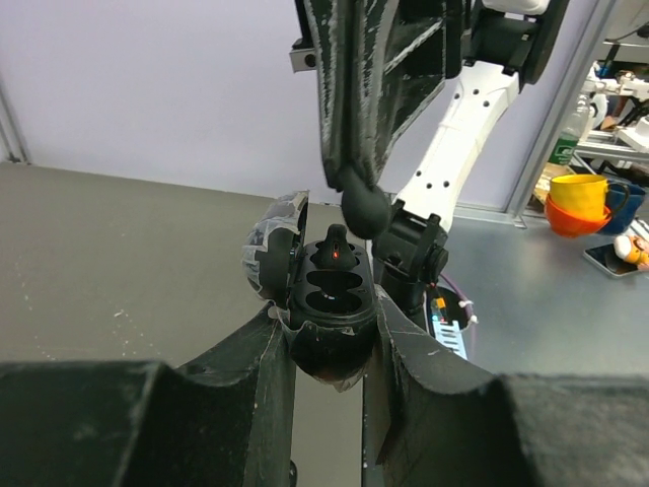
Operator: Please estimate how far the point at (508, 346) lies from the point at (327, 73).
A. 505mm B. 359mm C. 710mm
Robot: A
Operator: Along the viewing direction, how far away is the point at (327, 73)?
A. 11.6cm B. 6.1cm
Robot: A
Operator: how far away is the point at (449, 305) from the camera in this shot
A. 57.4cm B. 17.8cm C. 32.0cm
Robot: A
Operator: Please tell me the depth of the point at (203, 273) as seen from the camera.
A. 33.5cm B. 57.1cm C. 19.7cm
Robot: B
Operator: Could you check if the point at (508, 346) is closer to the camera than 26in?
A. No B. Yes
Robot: B
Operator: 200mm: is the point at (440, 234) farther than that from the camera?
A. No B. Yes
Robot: B
